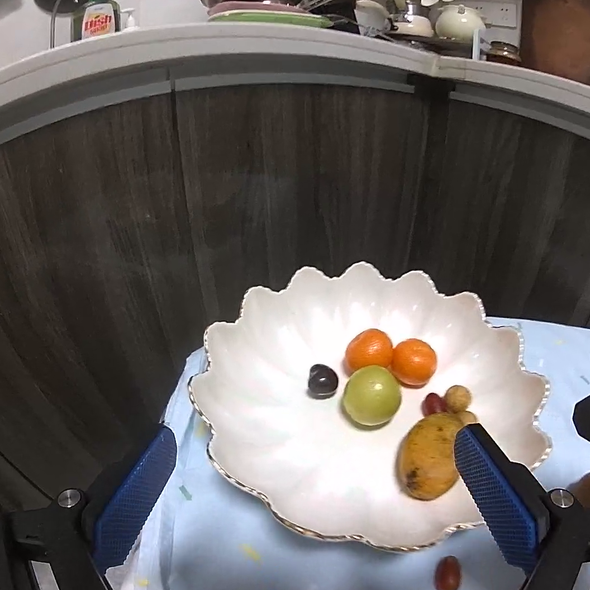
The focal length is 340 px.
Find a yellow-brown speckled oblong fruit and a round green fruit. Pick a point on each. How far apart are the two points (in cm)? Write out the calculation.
Yellow-brown speckled oblong fruit: pixel (426, 465), depth ≈ 21.6 cm
Round green fruit: pixel (373, 396), depth ≈ 25.8 cm
Difference in the image plane ≈ 5.3 cm
Depth difference = 25.8 − 21.6 = 4.2 cm
Distance = √(difference in the image plane² + depth difference²) = √(5.3² + 4.2²) = 6.8 cm
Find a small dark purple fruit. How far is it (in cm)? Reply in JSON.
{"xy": [323, 379], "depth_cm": 29.2}
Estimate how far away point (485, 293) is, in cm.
57.3
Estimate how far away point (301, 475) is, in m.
0.241
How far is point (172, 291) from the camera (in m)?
0.408
